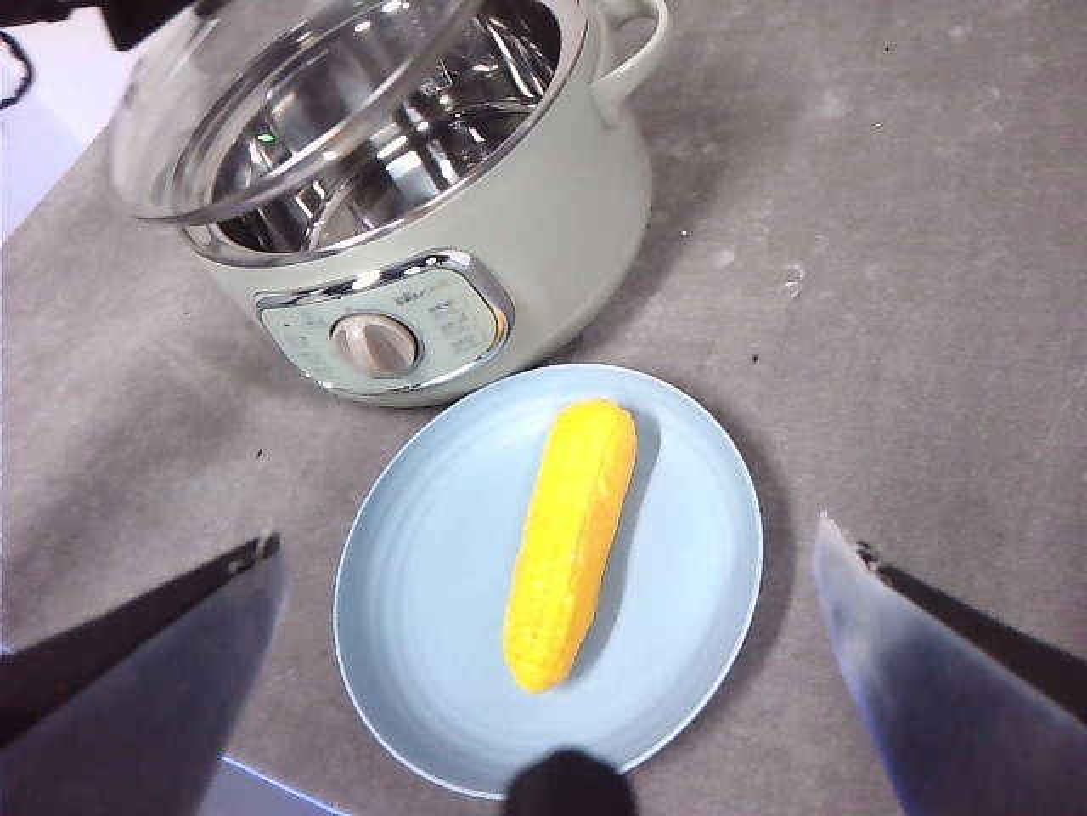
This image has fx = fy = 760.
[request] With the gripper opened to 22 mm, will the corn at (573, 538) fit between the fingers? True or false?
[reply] False.
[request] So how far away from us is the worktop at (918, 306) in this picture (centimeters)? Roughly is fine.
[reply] 37 cm from the camera.
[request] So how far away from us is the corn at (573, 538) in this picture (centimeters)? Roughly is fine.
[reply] The corn at (573, 538) sits about 32 cm away.
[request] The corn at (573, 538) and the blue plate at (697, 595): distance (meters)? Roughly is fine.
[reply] The distance is about 0.06 m.
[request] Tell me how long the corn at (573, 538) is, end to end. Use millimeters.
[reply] Best guess, 131 mm.
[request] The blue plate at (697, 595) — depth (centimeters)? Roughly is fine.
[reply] I'd say 32 cm.
